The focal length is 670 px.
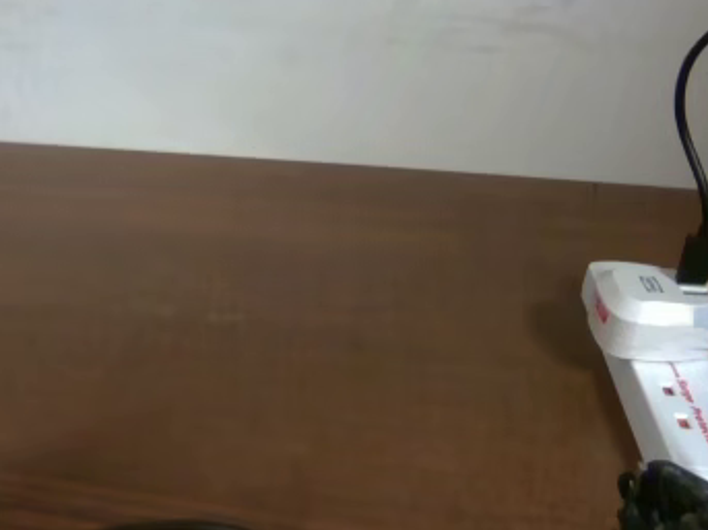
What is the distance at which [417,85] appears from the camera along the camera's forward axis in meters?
0.583

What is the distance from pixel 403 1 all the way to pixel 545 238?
0.736 ft

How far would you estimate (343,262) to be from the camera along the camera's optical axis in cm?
47.3

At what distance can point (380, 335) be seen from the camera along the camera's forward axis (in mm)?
405

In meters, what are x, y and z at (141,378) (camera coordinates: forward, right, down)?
(0.358, -0.115, 0.061)

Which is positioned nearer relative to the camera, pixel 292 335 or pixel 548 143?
pixel 292 335

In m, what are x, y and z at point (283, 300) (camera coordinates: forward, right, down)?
(0.430, -0.046, 0.022)

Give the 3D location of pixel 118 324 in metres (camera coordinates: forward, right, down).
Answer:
(0.395, -0.141, 0.036)

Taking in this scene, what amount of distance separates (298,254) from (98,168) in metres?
0.232

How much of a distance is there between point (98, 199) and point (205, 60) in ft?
0.505

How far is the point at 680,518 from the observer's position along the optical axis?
0.086m

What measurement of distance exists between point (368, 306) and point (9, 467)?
222 millimetres

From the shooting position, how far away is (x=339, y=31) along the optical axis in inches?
22.08

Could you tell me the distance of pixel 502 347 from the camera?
0.403 meters

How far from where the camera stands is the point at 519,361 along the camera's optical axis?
0.393m

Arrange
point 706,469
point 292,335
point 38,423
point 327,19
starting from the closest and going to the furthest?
point 706,469, point 38,423, point 292,335, point 327,19

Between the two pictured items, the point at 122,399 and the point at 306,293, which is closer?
the point at 122,399

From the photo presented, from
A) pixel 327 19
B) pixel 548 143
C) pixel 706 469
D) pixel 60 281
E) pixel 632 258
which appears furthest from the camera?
pixel 548 143

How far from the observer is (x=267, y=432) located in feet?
1.090

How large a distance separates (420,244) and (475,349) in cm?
12.5

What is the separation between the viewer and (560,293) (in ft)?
1.498

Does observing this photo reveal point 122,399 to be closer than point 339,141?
Yes

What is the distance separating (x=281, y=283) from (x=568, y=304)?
0.619 feet
